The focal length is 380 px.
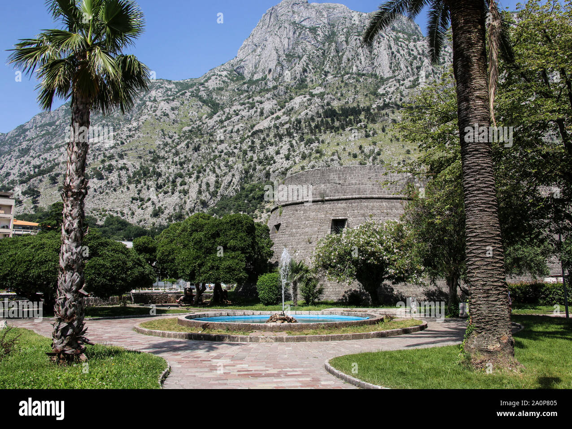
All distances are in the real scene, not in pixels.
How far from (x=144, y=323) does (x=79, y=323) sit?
8.46 meters

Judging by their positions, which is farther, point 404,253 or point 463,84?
point 404,253

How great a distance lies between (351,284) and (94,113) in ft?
62.9

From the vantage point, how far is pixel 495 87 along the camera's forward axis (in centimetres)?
659

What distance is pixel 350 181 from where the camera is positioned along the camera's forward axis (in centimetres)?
2707

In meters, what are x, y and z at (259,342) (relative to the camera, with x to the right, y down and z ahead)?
(-0.74, 3.59, 10.61)

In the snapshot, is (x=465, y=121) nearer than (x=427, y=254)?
Yes

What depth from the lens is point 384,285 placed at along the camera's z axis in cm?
2401

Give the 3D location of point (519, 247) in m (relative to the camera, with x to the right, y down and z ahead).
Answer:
(16.41, 2.32, 26.52)

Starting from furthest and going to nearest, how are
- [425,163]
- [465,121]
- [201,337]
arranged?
1. [425,163]
2. [201,337]
3. [465,121]

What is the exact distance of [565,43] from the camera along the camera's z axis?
432 inches

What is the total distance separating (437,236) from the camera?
656 inches

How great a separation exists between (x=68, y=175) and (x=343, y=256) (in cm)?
1678

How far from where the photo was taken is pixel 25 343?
29.3ft

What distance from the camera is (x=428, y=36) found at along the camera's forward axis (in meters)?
11.3

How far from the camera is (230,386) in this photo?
5.59 metres

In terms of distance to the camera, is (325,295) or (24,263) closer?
(24,263)

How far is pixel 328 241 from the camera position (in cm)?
2260

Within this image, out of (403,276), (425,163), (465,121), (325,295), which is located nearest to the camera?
(465,121)

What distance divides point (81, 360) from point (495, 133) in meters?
11.0

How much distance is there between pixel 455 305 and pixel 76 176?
18.0 m

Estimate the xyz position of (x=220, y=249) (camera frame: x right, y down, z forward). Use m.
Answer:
(-4.39, 2.34, 25.46)

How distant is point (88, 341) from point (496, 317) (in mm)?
7174
